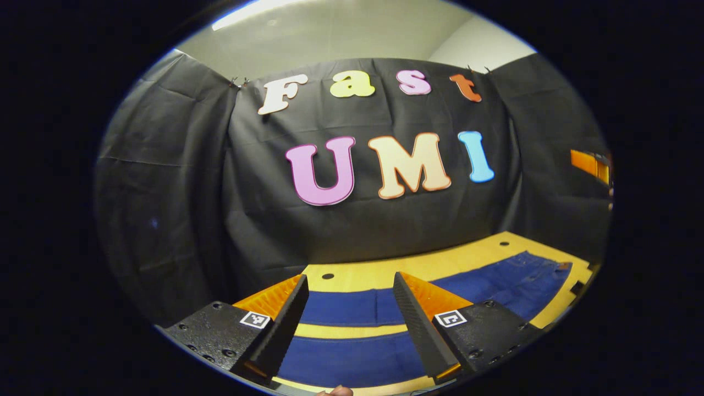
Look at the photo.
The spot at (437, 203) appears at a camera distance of 69.3cm.
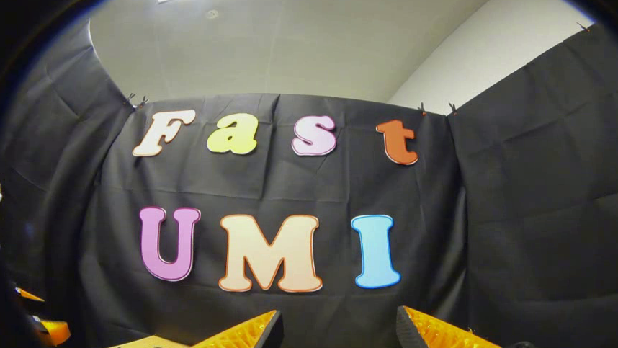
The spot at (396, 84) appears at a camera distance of 201.5cm.
